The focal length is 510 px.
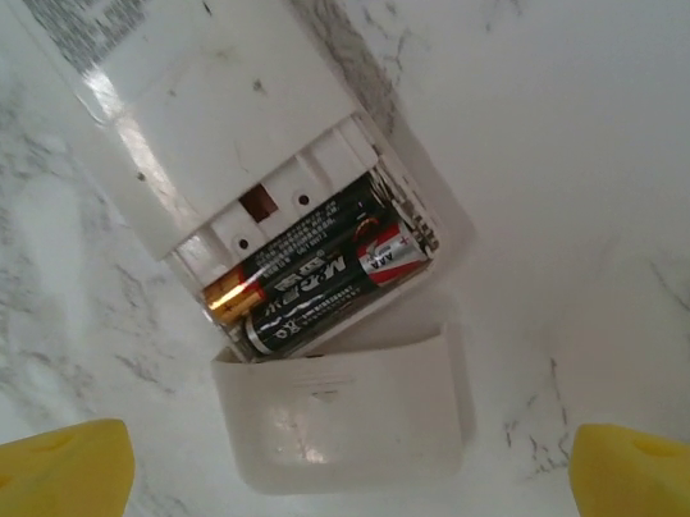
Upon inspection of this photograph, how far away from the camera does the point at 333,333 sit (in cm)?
10.9

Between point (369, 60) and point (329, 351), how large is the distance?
0.065 metres

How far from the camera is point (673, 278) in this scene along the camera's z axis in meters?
0.102

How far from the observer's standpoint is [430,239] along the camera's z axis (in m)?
0.099

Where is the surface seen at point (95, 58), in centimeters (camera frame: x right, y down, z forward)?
(-4.7, -3.8, 9.4)

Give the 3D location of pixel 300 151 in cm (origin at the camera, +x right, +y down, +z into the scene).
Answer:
(-0.8, -2.0, 9.3)

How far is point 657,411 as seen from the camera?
10.9 centimetres

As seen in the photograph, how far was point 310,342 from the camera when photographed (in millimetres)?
110

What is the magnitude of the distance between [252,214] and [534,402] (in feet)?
0.245

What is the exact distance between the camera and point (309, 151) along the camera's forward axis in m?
0.093

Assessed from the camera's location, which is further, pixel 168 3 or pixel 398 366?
pixel 398 366

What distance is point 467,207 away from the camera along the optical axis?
106 millimetres

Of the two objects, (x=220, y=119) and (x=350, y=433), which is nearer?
(x=220, y=119)

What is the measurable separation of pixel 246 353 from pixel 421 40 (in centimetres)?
7.6

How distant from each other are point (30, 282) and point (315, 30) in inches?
3.74

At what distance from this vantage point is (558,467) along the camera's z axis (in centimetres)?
11.6

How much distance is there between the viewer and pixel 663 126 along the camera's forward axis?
0.096 meters

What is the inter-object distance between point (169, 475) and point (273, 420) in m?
0.039

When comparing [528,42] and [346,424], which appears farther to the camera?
[346,424]

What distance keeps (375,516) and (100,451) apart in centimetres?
7.2

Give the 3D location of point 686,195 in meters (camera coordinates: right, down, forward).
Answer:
(0.068, -0.013, 0.098)
